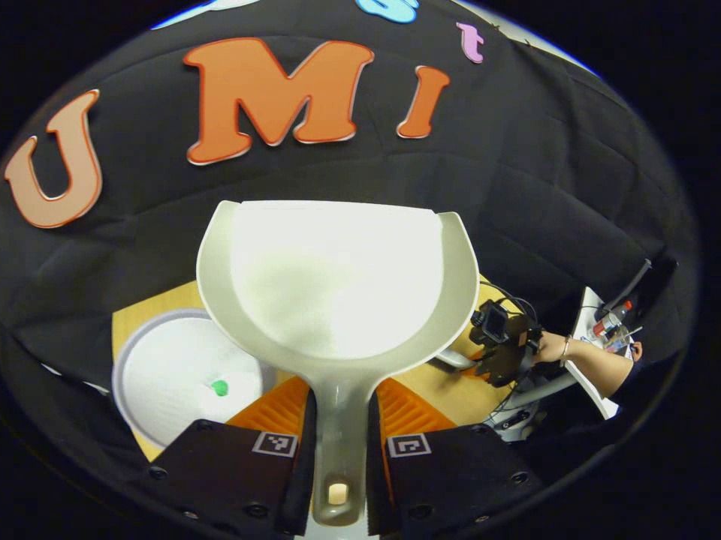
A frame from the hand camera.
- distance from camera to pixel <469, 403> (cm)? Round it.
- That's 34 centimetres.
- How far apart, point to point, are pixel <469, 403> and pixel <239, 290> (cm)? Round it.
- ~43 centimetres
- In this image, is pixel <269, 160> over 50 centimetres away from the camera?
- no
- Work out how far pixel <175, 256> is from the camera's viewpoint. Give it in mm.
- Roughly 386 millimetres from the viewpoint.
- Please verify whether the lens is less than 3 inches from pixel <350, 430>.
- no
